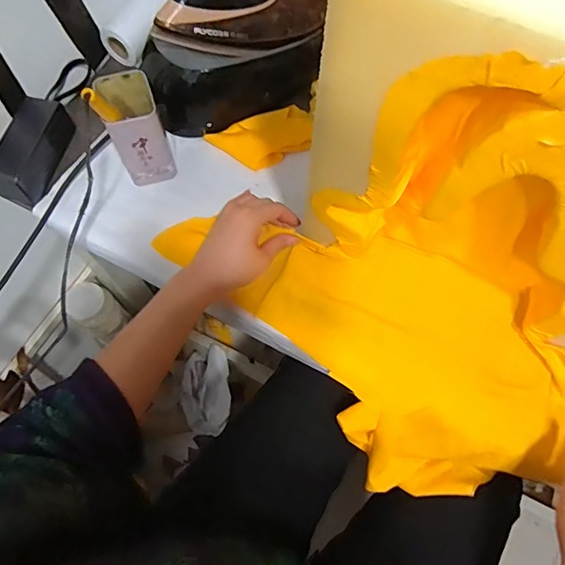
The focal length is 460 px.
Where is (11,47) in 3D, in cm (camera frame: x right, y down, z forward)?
(-33.2, -28.8, 56.9)

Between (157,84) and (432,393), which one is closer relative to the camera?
(432,393)

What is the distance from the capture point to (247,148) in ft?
2.03

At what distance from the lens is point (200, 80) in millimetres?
592

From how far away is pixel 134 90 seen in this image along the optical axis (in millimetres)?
554

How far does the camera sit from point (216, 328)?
4.079 ft

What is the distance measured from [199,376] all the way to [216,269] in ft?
2.36

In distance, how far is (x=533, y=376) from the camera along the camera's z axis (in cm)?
48.2

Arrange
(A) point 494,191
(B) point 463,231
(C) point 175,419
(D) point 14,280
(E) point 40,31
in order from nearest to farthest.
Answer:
(A) point 494,191 < (B) point 463,231 < (E) point 40,31 < (D) point 14,280 < (C) point 175,419

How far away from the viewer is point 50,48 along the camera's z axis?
0.61m

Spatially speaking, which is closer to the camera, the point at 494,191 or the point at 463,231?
the point at 494,191

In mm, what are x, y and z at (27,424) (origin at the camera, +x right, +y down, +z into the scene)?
(-225, 125, 408)

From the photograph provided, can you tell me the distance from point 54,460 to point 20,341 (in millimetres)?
532

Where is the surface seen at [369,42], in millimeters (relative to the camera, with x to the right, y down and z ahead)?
(53, -147, 284)

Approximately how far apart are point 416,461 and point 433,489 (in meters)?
0.03

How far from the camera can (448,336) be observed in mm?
495

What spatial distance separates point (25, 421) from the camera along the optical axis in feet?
1.35

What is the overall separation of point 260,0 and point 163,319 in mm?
402

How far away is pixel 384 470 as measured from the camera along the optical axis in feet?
1.77

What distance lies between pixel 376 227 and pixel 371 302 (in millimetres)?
85

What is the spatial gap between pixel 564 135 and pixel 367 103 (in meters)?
0.12

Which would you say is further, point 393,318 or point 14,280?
point 14,280

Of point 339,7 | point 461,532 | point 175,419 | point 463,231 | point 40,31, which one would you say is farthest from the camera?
point 175,419
